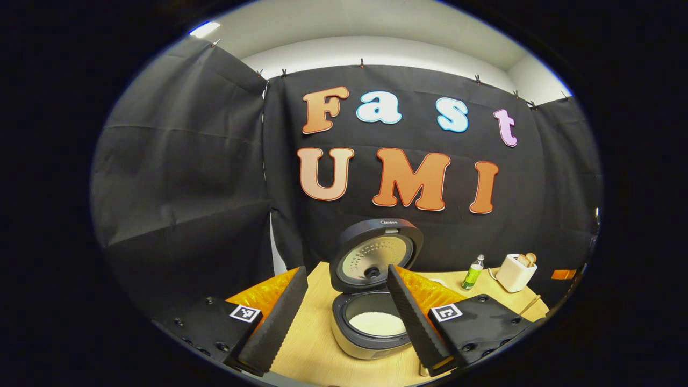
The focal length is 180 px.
How much greater is the camera distance to point 441,137 than to point 256,310?
(1) 26.0 inches (2) 44.9 inches
1
How much greater is the camera distance to point 417,149 than to point 203,167?
(1) 8.6 inches (2) 4.5 inches (3) 2.4 inches
1
How much greater is the camera distance to point 282,179 than to point 346,169?
(1) 3.6 inches (2) 5.5 inches
2
Estimate the camera's range to point 425,149.
(1) 13.5 inches (2) 29.6 inches (3) 64.8 inches
2
how far between point 441,137 and point 417,149
(1) 6.1 inches (2) 2.8 inches
1
Please determine how far apart point 282,179 and point 203,167 are.
(1) 37.6 inches (2) 20.0 inches (3) 10.7 inches
2
